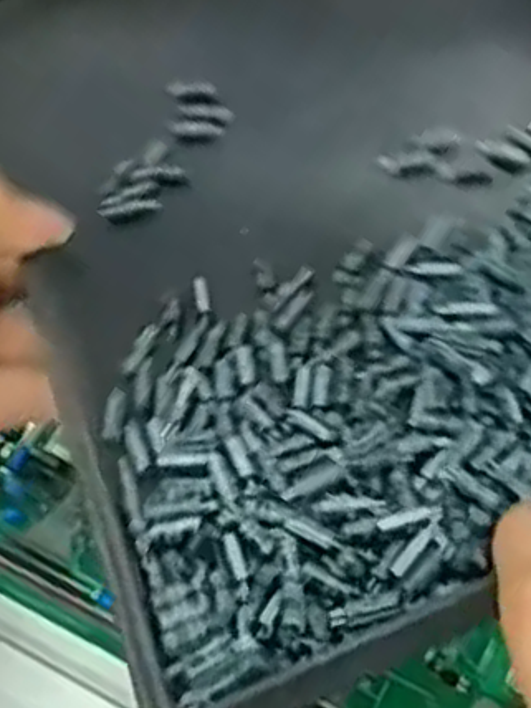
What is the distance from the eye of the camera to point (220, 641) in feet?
0.78

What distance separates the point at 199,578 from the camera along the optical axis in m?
0.25

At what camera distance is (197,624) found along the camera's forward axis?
0.24 m

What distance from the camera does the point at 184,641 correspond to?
239 mm

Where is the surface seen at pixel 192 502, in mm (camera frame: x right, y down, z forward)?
(-16, 33, 258)

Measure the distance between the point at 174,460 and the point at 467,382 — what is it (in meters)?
0.07

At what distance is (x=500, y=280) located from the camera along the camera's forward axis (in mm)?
280

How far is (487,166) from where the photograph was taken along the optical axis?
0.31m

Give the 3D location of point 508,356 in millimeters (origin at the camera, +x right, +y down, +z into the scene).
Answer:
(59, 0, 266)

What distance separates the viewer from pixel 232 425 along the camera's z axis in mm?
272

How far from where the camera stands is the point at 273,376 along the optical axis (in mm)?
278

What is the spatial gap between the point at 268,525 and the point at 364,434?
3.1 cm

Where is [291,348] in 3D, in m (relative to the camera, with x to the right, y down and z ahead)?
(0.007, -0.002, 0.282)

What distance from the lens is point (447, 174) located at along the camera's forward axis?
0.31 m
